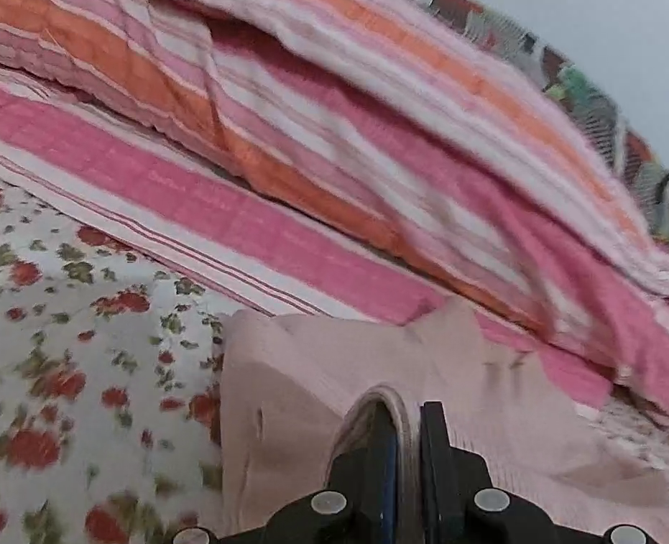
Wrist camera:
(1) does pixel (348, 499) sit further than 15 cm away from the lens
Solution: no
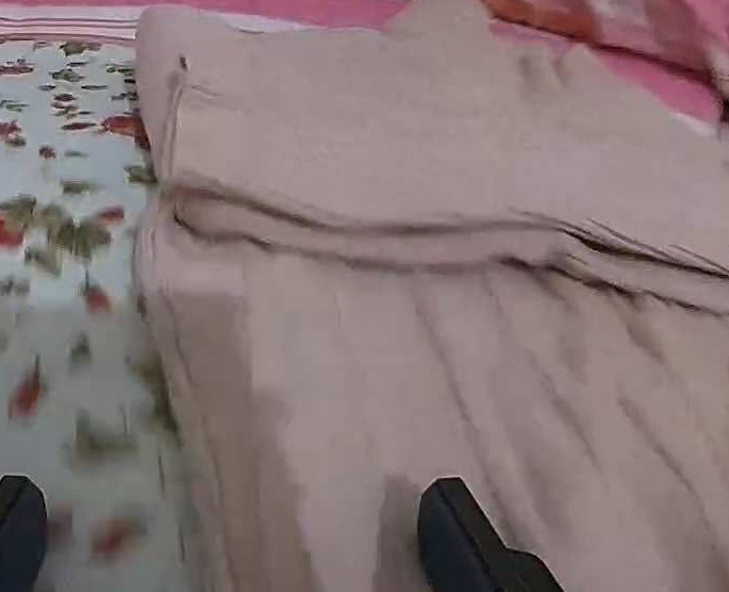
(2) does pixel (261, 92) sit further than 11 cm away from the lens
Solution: yes
